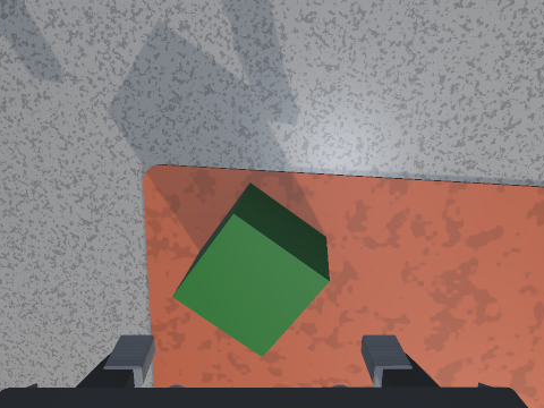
Pixel x=269, y=126 and the block at x=256, y=271: which is further from the camera?
[1] pixel x=269, y=126 [2] the block at x=256, y=271
1
Distance of pixel x=347, y=178 from the lens?
[1] 335 millimeters [2] 174 millimeters
2
Which sits in front relative to the camera, pixel x=11, y=219 or pixel x=239, y=79?
[1] pixel x=239, y=79 [2] pixel x=11, y=219
1
What is the direct line distance between pixel x=347, y=178 and the block at x=256, y=271?
[1] 29 millimeters [2] 56 millimeters
2
What distance is pixel x=534, y=319 from the camera at?
[1] 59 millimeters [2] 186 millimeters [3] 86 millimeters [4] 127 millimeters
2
Tell me the distance between the camera and pixel x=78, y=201.
[1] 94 millimeters [2] 190 millimeters
2
Depth estimate for pixel x=292, y=337, please.
[1] 199 millimeters [2] 109 millimeters
1
